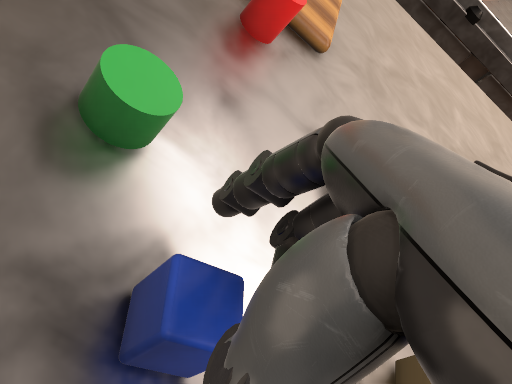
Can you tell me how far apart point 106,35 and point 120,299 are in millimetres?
162

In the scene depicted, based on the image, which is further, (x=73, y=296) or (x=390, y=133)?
(x=73, y=296)

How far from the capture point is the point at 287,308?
9.1 centimetres

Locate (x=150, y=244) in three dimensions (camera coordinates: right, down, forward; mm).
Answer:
(-50, 25, 212)

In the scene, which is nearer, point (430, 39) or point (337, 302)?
point (337, 302)

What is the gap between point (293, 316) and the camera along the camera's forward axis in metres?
0.090

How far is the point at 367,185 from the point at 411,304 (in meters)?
0.032

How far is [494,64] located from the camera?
1.537 m

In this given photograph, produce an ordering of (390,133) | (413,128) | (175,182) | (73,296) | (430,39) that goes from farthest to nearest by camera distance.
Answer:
(430,39) → (413,128) → (175,182) → (73,296) → (390,133)

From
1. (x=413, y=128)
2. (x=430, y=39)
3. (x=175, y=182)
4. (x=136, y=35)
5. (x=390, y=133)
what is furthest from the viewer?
(x=430, y=39)

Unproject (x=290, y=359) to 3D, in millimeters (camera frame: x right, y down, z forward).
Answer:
(7, 34, 91)

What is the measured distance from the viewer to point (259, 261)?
251 mm

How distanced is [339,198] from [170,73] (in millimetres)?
155

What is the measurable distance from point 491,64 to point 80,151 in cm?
165.8

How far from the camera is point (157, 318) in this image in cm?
15.8

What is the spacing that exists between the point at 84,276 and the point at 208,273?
5.4 cm

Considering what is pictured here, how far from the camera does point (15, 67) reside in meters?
0.214

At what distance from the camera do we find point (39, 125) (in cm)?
20.7

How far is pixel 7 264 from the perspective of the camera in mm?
169

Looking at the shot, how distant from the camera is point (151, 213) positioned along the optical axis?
221 mm

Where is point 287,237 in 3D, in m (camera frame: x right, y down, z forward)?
(0.012, 0.018, 0.172)

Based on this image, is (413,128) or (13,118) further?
(413,128)

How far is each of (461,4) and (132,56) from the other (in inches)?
60.83
